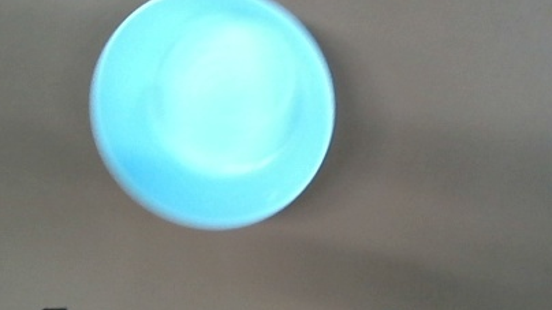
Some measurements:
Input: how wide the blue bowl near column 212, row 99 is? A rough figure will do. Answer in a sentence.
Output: The real width of the blue bowl near column 212, row 99 is roughly 5 in.
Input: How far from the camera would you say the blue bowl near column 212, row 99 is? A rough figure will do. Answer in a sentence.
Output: From where the picture was taken, the blue bowl near column 212, row 99 is about 12 in away.
